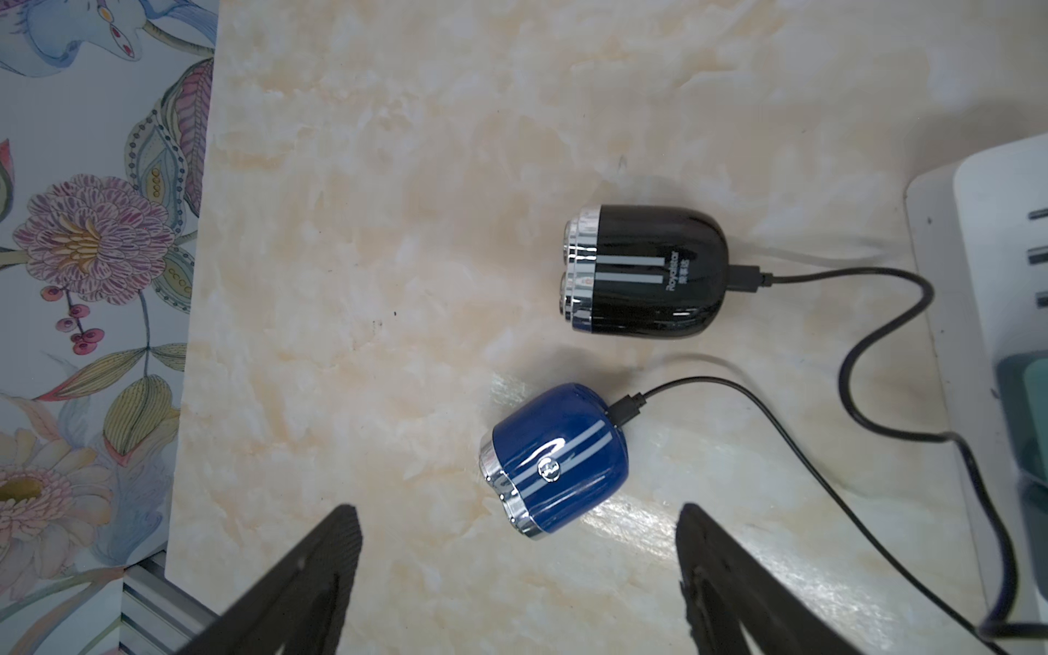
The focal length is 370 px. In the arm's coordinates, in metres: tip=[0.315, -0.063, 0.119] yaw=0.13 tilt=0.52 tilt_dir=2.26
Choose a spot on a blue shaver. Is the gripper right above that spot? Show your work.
Blue shaver: at (559, 458)
Going straight down, the gripper lands at: (568, 431)
Offset right in the image ≈ -0.003 m
Offset up in the image ≈ -0.011 m
Image right, in the arm's axes = (cos(yaw), sin(yaw)) = (cos(0.13), sin(0.13)) = (0.992, 0.130)
Image up, in the arm's axes = (-sin(yaw), cos(yaw)) = (-0.130, 0.992)
Move = offset right · image right + offset up · image up = -0.003 · (0.992, 0.130) + (-0.011) · (-0.130, 0.992) = (-0.002, -0.011) m
New position = tip + move = (0.315, -0.063) + (-0.002, -0.011) = (0.313, -0.074) m
Length of the move = √((-0.002)² + (-0.011)²) = 0.011 m
Lined up (within 0.02 m)? 0.011 < 0.02, so yes
